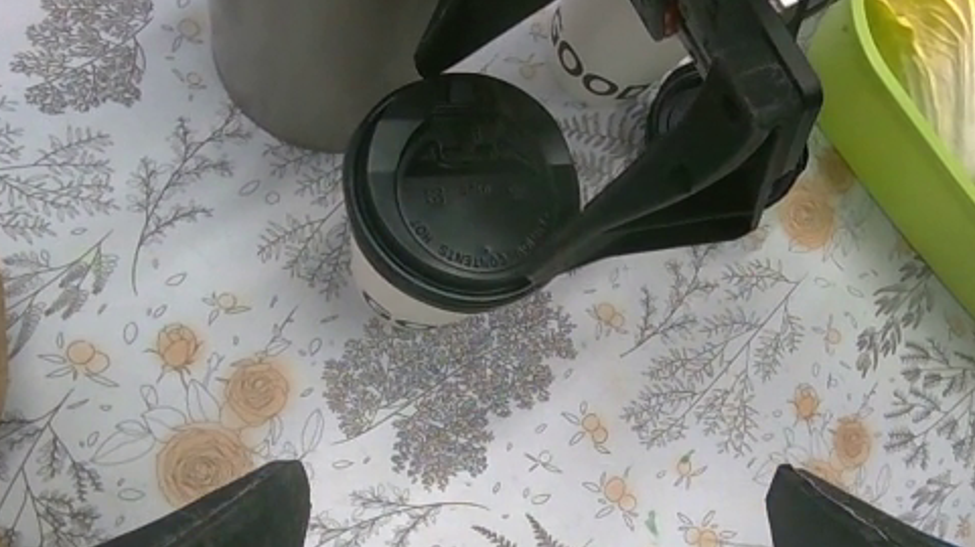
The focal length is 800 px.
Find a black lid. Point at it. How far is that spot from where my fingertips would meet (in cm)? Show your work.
Where the fingertips would meet: at (538, 484), depth: about 14.9 cm
Black lid: at (461, 169), depth: about 28.6 cm
Ahead = object depth - fingertip depth = 28.6 - 14.9 = 13.7 cm
Right of the fingertips: about -2.9 cm
Down from the fingertips: about -9.7 cm
Distance = sqrt(ahead^2 + right^2 + down^2) = sqrt(13.7^2 + (-2.9)^2 + (-9.7)^2) = 17.0 cm
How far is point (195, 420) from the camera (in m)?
0.352
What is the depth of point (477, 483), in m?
0.391
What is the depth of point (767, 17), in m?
0.180
